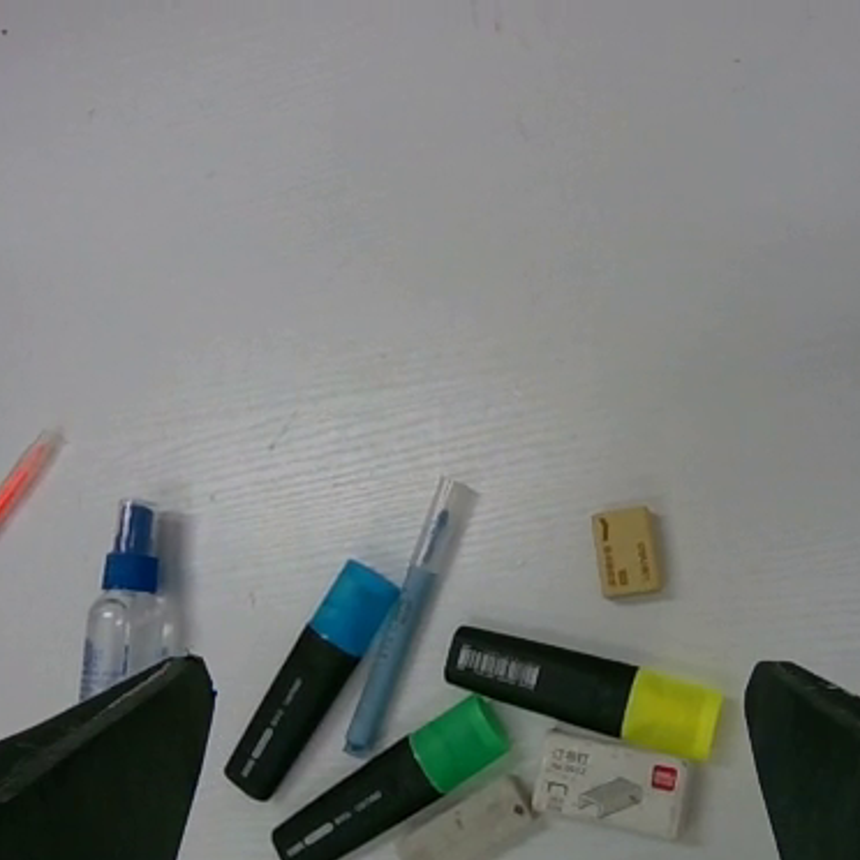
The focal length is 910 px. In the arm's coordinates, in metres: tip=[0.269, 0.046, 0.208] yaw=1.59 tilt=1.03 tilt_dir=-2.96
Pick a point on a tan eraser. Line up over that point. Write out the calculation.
Tan eraser: at (627, 555)
Where the gripper would land: (617, 687)
Offset right in the image: about 0.004 m
Offset up in the image: about 0.050 m
Image right, in the arm's axes = (cos(yaw), sin(yaw)) = (cos(1.59), sin(1.59)) = (-0.019, 1.000)
Image up, in the arm's axes = (-sin(yaw), cos(yaw)) = (-1.000, -0.019)
Move = offset right * image right + offset up * image up = 0.004 * (-0.019, 1.000) + 0.050 * (-1.000, -0.019) = (-0.050, 0.003) m
Target = tip + move = (0.269, 0.046) + (-0.050, 0.003) = (0.219, 0.049) m
Distance to move = sqrt((-0.050)^2 + 0.003^2) = 0.050 m
Lined up to begin with (within 0.02 m)? 0.050 >= 0.02, so no
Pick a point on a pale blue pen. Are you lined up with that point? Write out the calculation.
Pale blue pen: at (451, 502)
Where the gripper would land: (617, 687)
Offset right in the image: about -0.068 m
Offset up in the image: about 0.076 m
Image right, in the arm's axes = (cos(yaw), sin(yaw)) = (cos(1.59), sin(1.59)) = (-0.019, 1.000)
Image up, in the arm's axes = (-sin(yaw), cos(yaw)) = (-1.000, -0.019)
Move = offset right * image right + offset up * image up = -0.068 * (-0.019, 1.000) + 0.076 * (-1.000, -0.019) = (-0.075, -0.069) m
Target = tip + move = (0.269, 0.046) + (-0.075, -0.069) = (0.194, -0.023) m
Distance to move = sqrt((-0.075)^2 + (-0.069)^2) = 0.102 m
Lined up (within 0.02 m)? 0.102 >= 0.02, so no
